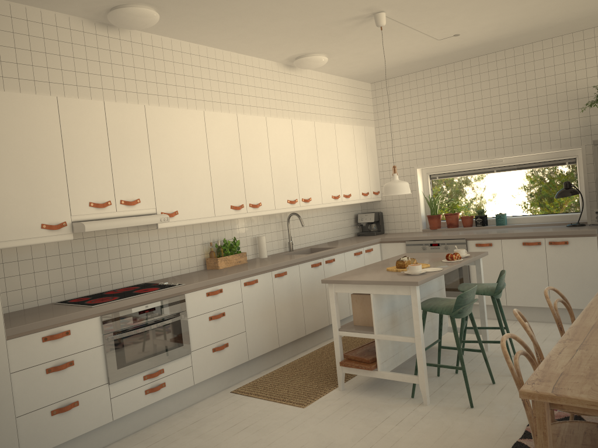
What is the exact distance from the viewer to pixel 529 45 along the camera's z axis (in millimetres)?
5536

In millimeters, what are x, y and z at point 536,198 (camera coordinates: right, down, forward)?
(2661, -242, 5806)

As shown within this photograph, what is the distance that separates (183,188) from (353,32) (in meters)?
2.01

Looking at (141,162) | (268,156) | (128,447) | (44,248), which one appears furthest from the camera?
(268,156)

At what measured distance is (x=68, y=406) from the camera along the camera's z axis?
3.13 meters

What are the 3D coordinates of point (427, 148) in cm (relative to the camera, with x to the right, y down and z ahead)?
(158, -88, 635)

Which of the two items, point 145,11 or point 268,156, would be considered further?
point 268,156

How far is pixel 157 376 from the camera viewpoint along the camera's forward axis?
366 cm

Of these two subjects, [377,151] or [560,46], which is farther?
[377,151]

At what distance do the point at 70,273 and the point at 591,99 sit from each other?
16.8ft

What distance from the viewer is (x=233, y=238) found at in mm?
4966

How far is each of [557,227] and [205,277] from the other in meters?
3.60

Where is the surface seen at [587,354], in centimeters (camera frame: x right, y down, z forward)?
(114, 53, 205)

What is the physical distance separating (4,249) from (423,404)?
118 inches

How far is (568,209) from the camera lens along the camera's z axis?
18.4ft

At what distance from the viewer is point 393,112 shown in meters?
6.58

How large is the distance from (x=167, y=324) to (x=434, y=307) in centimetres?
190

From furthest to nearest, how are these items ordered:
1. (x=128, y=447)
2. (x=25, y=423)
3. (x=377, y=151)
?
1. (x=377, y=151)
2. (x=128, y=447)
3. (x=25, y=423)

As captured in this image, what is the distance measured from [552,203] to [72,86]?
4.91 m

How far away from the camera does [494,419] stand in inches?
127

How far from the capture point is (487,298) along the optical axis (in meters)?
5.51

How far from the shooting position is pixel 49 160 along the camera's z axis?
3.37 metres

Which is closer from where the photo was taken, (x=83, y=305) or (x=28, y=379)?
(x=28, y=379)
